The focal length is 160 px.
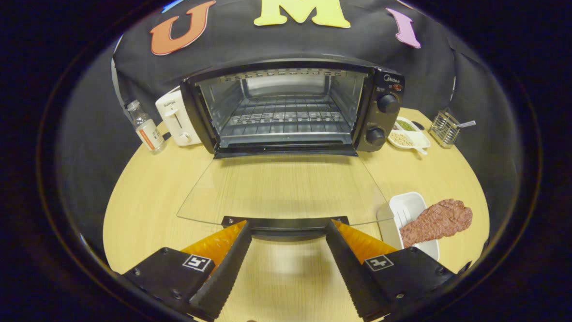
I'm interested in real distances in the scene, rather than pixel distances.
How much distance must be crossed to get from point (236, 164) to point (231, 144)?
0.156 ft

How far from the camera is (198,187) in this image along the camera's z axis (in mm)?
259

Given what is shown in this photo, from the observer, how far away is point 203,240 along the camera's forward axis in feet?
0.307

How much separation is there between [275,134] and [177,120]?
9.15 inches

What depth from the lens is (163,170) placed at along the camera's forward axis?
29.8cm

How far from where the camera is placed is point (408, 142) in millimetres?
301

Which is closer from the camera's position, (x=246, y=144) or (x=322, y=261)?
(x=322, y=261)

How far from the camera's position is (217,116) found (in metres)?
0.263

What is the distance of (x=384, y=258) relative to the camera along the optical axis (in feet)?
0.192

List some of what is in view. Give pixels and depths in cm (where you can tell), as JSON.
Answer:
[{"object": "wire holder", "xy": [445, 128]}, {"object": "white toaster", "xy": [177, 117], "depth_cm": 27.4}, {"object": "white dish", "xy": [410, 211], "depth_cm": 17.9}, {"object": "black toaster oven", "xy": [291, 107], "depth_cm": 36.4}, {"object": "small clear bottle", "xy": [146, 127]}]

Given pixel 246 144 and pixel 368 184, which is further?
pixel 246 144

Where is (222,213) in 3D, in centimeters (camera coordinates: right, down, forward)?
(-10.1, 9.6, 22.0)

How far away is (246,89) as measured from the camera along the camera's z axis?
0.382 meters

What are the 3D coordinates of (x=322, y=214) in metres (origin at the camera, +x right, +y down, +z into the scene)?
(0.053, 0.091, 0.216)

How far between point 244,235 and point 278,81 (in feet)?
1.335

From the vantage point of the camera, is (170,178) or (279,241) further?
(170,178)

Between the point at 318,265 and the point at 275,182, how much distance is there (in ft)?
0.554

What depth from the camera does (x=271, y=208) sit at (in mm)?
227
